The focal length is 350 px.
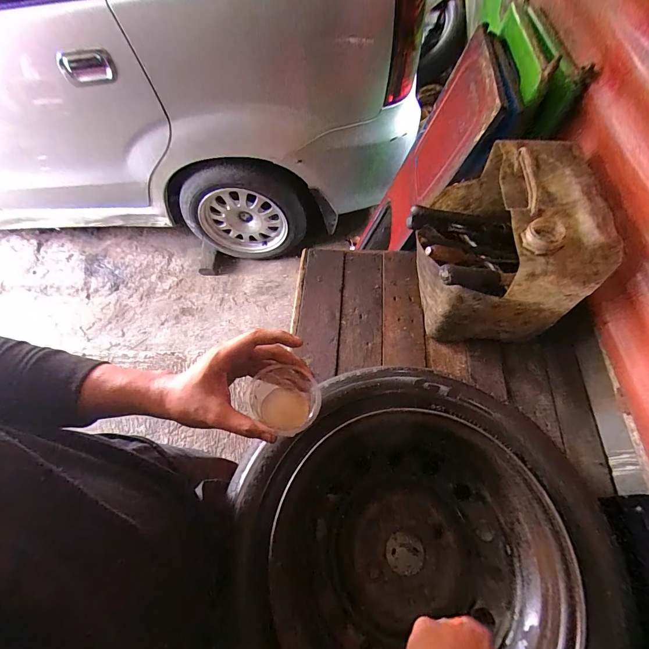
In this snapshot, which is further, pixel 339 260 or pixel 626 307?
pixel 339 260

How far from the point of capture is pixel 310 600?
483 mm

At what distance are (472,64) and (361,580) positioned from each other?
1.08 meters

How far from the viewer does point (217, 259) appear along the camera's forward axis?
180.4cm

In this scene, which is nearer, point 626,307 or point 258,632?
point 258,632

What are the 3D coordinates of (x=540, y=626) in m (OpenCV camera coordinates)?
(0.272, 0.381, 0.443)

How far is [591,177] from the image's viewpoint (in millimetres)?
592

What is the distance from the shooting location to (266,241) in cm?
172.8

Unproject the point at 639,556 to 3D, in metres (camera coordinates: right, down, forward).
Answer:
(0.403, 0.297, 0.449)

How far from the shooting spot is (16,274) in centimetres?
176.4

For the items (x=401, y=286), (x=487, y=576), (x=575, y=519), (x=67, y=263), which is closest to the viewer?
(x=575, y=519)

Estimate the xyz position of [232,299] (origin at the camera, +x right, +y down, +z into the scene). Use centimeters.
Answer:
(-46.0, -12.6, 175.6)

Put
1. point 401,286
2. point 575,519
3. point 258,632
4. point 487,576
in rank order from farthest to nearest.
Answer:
point 401,286
point 487,576
point 575,519
point 258,632

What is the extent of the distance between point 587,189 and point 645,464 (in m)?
0.45

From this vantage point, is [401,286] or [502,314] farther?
[401,286]

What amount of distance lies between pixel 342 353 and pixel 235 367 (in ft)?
1.43

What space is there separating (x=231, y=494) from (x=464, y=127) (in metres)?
0.88

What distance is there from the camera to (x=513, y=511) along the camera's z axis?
521 mm

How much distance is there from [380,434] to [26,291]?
6.361ft

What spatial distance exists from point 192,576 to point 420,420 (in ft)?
1.21

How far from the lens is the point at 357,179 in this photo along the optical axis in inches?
57.56

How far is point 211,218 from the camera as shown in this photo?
63.33 inches

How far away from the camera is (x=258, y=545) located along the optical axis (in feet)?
1.55
